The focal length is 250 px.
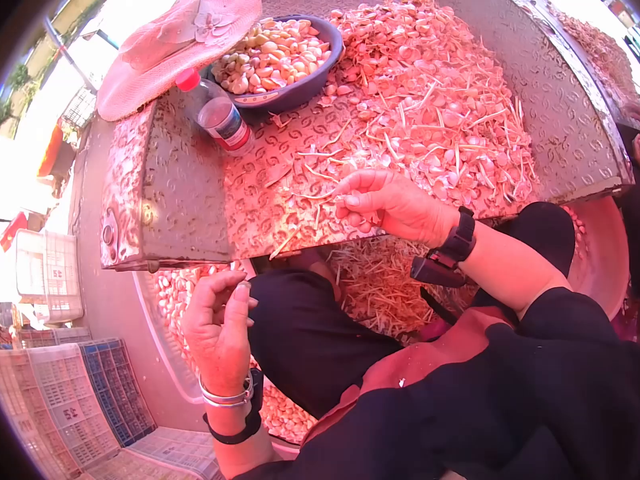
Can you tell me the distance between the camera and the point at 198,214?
35.7 cm

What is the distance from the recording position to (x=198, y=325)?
185 mm

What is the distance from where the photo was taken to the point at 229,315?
20.2cm

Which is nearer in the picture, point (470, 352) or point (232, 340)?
point (232, 340)

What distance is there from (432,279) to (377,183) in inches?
5.41

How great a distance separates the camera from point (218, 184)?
437mm

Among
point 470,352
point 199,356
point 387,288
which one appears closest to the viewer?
point 199,356

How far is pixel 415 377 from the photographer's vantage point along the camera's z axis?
26.0 centimetres

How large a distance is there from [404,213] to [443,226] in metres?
0.051

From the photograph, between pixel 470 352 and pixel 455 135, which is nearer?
pixel 470 352

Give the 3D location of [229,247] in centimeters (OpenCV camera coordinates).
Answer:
(-16.9, 1.4, 44.0)

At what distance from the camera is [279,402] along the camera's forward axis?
0.673 metres

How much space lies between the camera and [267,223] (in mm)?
435

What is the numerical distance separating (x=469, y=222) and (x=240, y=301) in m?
0.264

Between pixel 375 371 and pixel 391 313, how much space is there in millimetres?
432

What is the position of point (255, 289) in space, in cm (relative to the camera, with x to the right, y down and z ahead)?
(-9.5, 7.2, 34.9)

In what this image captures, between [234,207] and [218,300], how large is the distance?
0.810 ft

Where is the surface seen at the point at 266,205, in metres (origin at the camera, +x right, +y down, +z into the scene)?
(-0.097, -0.063, 0.441)

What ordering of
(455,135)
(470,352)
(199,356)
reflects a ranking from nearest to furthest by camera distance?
1. (199,356)
2. (470,352)
3. (455,135)

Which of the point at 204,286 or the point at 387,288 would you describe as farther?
the point at 387,288

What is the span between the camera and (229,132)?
366 mm

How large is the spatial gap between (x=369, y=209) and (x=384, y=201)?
0.066 feet

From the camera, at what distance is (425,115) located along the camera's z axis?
382 mm
